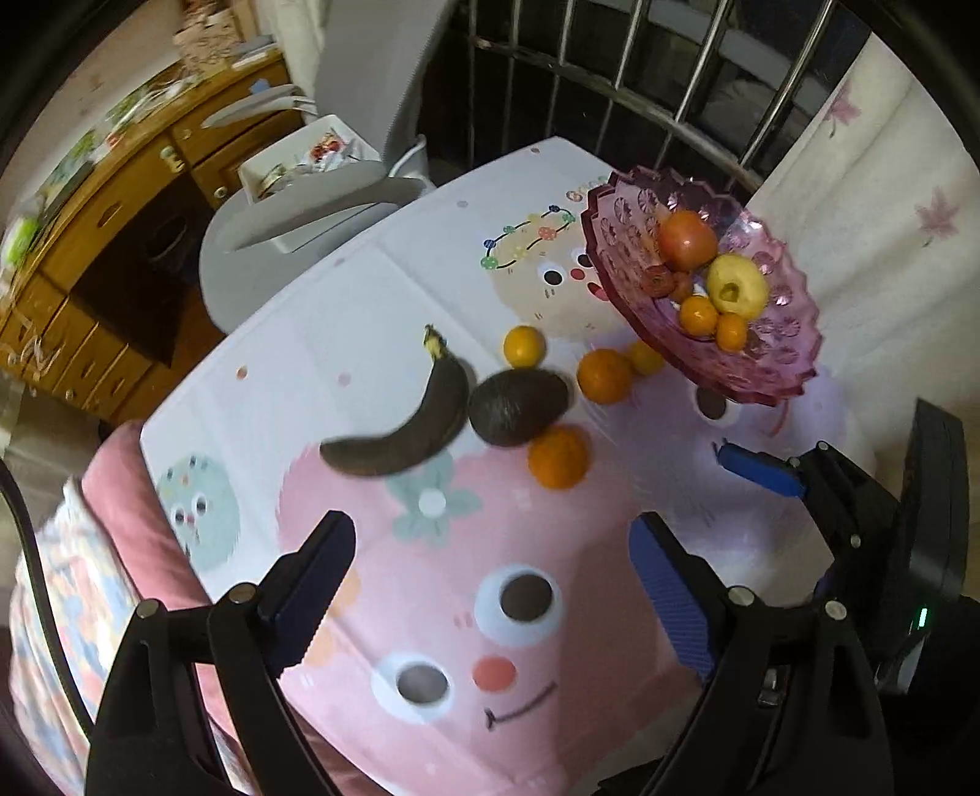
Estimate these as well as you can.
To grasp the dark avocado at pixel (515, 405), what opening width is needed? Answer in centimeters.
5.2
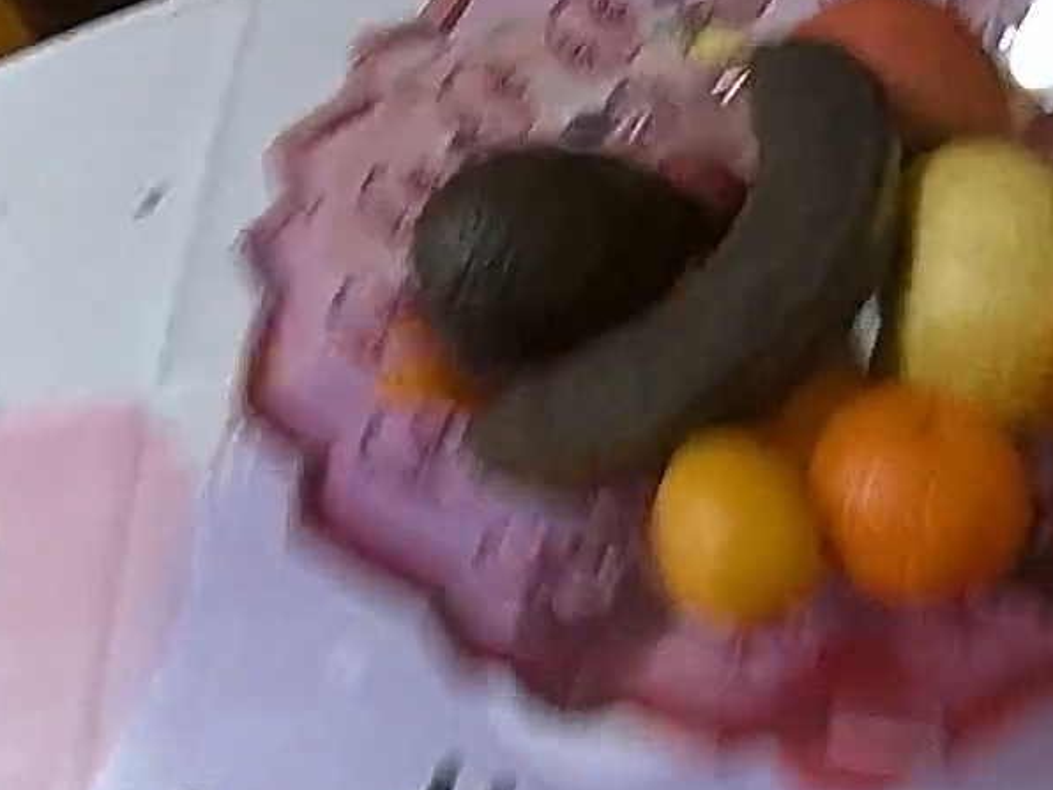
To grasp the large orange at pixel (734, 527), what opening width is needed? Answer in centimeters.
3.2
